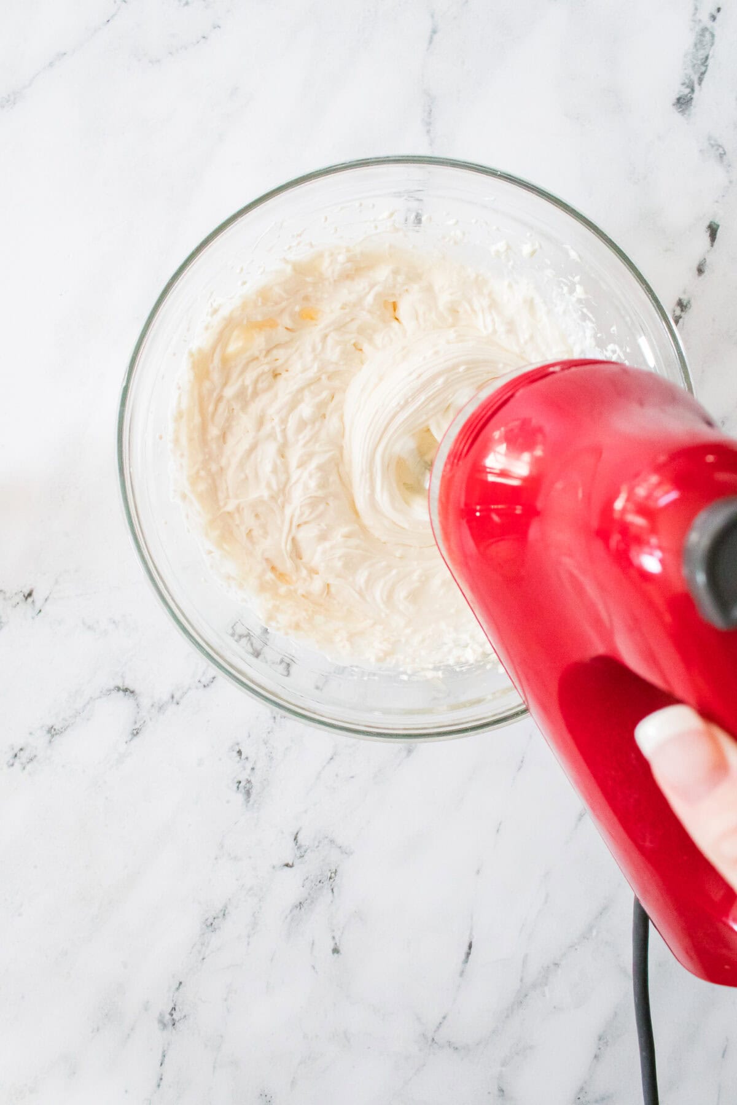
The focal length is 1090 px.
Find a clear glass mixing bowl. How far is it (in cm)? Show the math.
Pixel: (237, 263)
Opposite edges: (229, 674), (472, 166)
Apparent size = sqrt((472 - 229)^2 + (674 - 166)^2) = 563 px
Physical size: about 25.0 cm
Distance = focal length * physical size / apparent size = 1090 * 25.0 / 563 = 48.4 cm
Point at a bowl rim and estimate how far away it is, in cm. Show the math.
Pixel: (135, 361)
Opposite edges: (228, 675), (467, 162)
Apparent size = sqrt((467 - 228)^2 + (675 - 162)^2) = 566 px
Physical size: about 24.0 cm
Distance = focal length * physical size / apparent size = 1090 * 24.0 / 566 = 46.2 cm
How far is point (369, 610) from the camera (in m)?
0.506
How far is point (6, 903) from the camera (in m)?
0.535
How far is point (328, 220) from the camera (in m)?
0.482
